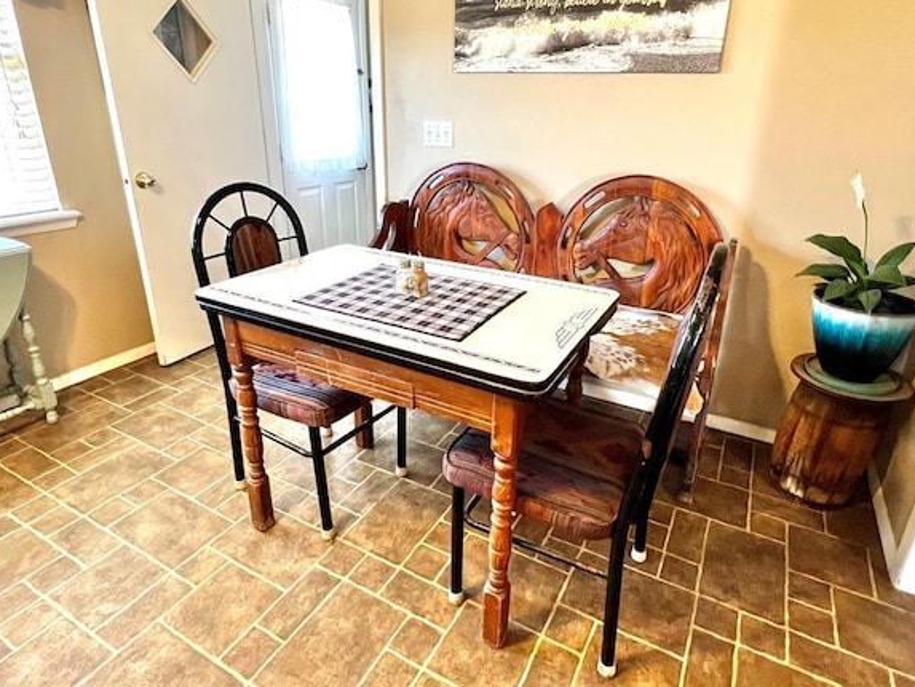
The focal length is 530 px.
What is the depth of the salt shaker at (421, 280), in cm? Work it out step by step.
Endpoints: (419, 259), (422, 297)
Physical size ≈ 10.8 cm
Size in pixels = √((422 − 419)² + (297 − 259)²) = 38 px
Depth = focal length × physical size / size in pixels = 530 × 10.8 / 38 = 150.6 cm
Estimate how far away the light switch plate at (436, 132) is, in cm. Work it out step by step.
Endpoints: (422, 134), (453, 134)
Physical size ≈ 15.2 cm
Size in pixels = 453 − 422 = 31 px
Depth = focal length × physical size / size in pixels = 530 × 15.2 / 31 = 259.9 cm
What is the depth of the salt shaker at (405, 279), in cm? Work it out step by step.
Endpoints: (405, 257), (407, 295)
Physical size ≈ 10.9 cm
Size in pixels = √((407 − 405)² + (295 − 257)²) = 38 px
Depth = focal length × physical size / size in pixels = 530 × 10.9 / 38 = 152.0 cm
